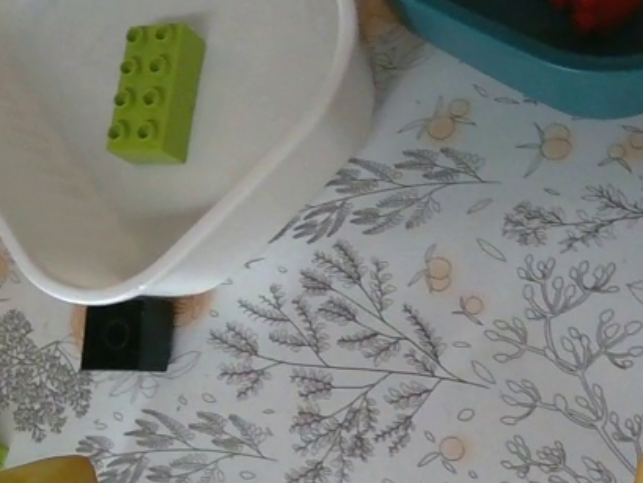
**Question:** The point at (159, 222) is how far from the point at (348, 317) (centimetres)? Round it. Answer in JSON.
**Answer:** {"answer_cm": 10}

**Question:** Depth of the point at (359, 98) from the viewer (centimetres)? Round it. Answer in JSON.
**Answer:** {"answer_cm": 23}

**Question:** The point at (159, 222) or the point at (483, 329), which one's closer? Answer in JSON.
**Answer:** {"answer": "point at (483, 329)"}

**Question:** Is the point at (535, 95) at less than 10 centimeters from the camera? Answer in JSON.
**Answer:** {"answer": false}

**Question:** How far away from the viewer does the point at (604, 438) sit (centimetres)? Round it. Answer in JSON.
**Answer:** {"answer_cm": 21}

